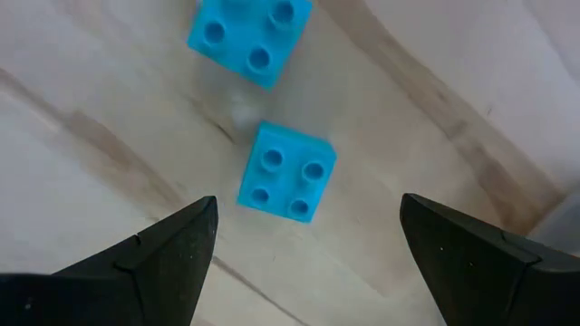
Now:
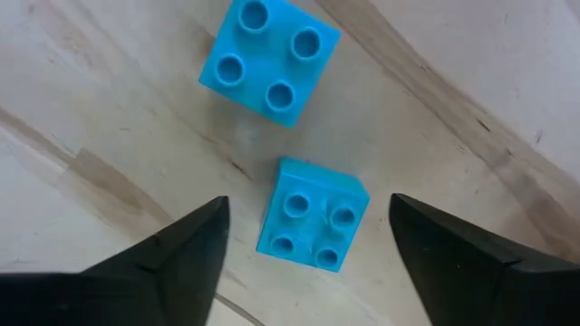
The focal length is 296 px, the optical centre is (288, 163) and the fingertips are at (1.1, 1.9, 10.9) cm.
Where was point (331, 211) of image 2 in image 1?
[303, 165]
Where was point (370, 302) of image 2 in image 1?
[338, 253]
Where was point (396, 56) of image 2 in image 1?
[363, 27]
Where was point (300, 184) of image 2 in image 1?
[276, 141]
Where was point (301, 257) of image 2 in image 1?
[275, 208]
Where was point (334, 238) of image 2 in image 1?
[306, 190]
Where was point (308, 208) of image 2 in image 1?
[282, 162]
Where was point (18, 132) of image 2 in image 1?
[15, 91]
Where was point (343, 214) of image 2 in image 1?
[313, 168]
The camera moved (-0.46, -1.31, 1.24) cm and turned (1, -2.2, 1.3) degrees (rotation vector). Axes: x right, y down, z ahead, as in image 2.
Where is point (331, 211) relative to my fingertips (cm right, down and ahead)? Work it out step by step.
Same point in image 1: (303, 165)
Lens distortion: small
Without the rotation = (303, 165) rotated by (-1, 2.2, -1.3) degrees = (315, 170)
Shift in y = 170 - 211 = -41 px
Pixels from centre = 170 - 163 = 7 px
Depth = (focal length * move down - pixels from centre * move ahead) / shift = (296 * (-1.31) - 7 * 1.24) / (-41) = (-387.76 - 8.68) / (-41) = -396.44 / (-41) = 9.7 cm
Right of the camera = (x - centre x) * depth / focal length = (331 - 288) * 9.7 / 296 = 1.4 cm
Down from the camera = (y - centre y) * depth / focal length = (211 - 163) * 9.7 / 296 = 1.6 cm
Offset = (right, down, depth) - fingertips = (1.4, 1.6, 9.7) - (1.1, 1.9, 10.9) = (0.3, -0.3, -1.2) cm
Is that point where the fingertips would close? yes
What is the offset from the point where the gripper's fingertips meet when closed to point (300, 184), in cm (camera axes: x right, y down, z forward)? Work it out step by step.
Same point in image 1: (276, 141)
Lens distortion: small
Without the rotation = (276, 141) rotated by (-1, 2.2, -1.3) degrees = (287, 146)
Shift in y = 146 - 184 = -38 px
Pixels from centre = 146 - 163 = -17 px
Depth = (focal length * move down - pixels from centre * move ahead) / shift = (296 * (-1.31) - (-17) * 1.24) / (-38) = (-387.76 - (-21.08)) / (-38) = -366.68 / (-38) = 9.6 cm
Right of the camera = (x - centre x) * depth / focal length = (300 - 288) * 9.6 / 296 = 0.4 cm
Down from the camera = (y - centre y) * depth / focal length = (184 - 163) * 9.6 / 296 = 0.7 cm
Offset = (right, down, depth) - fingertips = (0.4, 0.7, 9.6) - (1.1, 1.9, 10.9) = (-0.7, -1.2, -1.3) cm
Is that point where the fingertips would close? maybe
